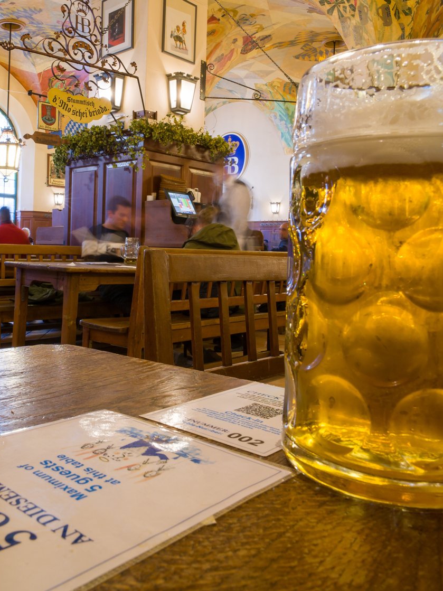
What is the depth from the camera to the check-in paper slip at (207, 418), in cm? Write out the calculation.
Opposite edges: (149, 412), (274, 453)
True span across the line of sight ≈ 12.8 cm
Span in pixels = √((274 − 149)² + (453 − 412)²) = 132 px
Focal length ≈ 540 px
Distance from the camera = focal length × true span ÷ span in pixels = 540 × 12.8 ÷ 132 = 52.4 cm
